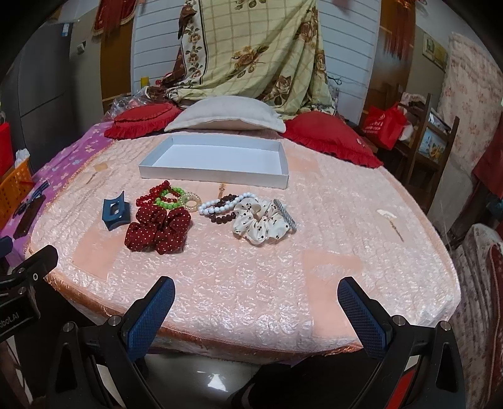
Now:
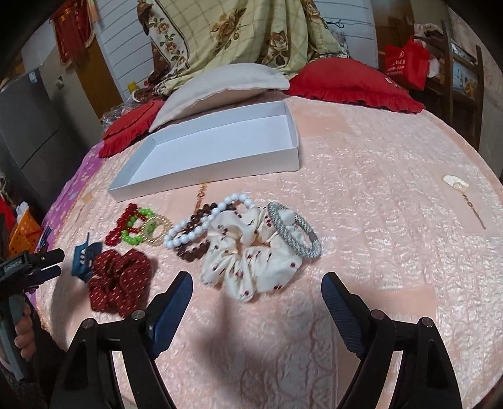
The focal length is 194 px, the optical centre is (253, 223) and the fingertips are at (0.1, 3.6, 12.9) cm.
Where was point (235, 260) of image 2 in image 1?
[255, 221]
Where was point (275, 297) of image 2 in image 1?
[272, 246]
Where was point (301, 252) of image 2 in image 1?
[290, 222]
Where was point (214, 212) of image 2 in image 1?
[236, 199]
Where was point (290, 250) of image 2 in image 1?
[285, 220]
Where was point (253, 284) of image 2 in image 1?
[266, 233]
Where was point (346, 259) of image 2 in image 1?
[309, 235]
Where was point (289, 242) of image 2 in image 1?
[285, 217]
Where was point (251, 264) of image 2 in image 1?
[265, 223]
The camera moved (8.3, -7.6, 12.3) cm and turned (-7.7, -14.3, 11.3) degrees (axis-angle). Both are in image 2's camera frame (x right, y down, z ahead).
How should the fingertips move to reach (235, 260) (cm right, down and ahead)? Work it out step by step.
In image 1: (255, 221)
Lens distortion: small
Without the rotation = (255, 221) rotated by (7.7, 14.3, -11.3) degrees = (302, 189)
Disparity in y = 189 - 260 = -71 px
Pixels from centre = 189 - 223 = -34 px
Depth = (focal length × move down - pixels from centre × move ahead) / disparity = (194 × (-7.6) - (-34) × 12.3) / (-71) = (-1474.4 - (-418.2)) / (-71) = -1056.2 / (-71) = 14.9 cm
Right of the camera = (x - centre x) × depth / focal length = (235 - 253) × 14.9 / 194 = -1.4 cm
Down from the camera = (y - centre y) × depth / focal length = (260 - 223) × 14.9 / 194 = 2.8 cm
From the fingertips = (right, down, depth) - fingertips = (-1.4, 2.8, 14.9) - (0.1, 3.6, 12.9) = (-1.5, -0.8, 2.0) cm
Between the fingers? no
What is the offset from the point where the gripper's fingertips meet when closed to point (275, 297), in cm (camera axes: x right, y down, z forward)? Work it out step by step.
In image 1: (272, 246)
Lens distortion: small
Without the rotation = (272, 246) rotated by (7.7, 14.3, -11.3) degrees = (325, 211)
Disparity in y = 211 - 297 = -86 px
Pixels from centre = 211 - 223 = -12 px
Depth = (focal length × move down - pixels from centre × move ahead) / disparity = (194 × (-7.6) - (-12) × 12.3) / (-86) = (-1474.4 - (-147.6)) / (-86) = -1326.8 / (-86) = 15.4 cm
Right of the camera ≈ 1.8 cm
Down from the camera ≈ 6.2 cm
From the fingertips = (right, down, depth) - fingertips = (1.8, 6.2, 15.4) - (0.1, 3.6, 12.9) = (1.7, 2.6, 2.5) cm
Between the fingers? no
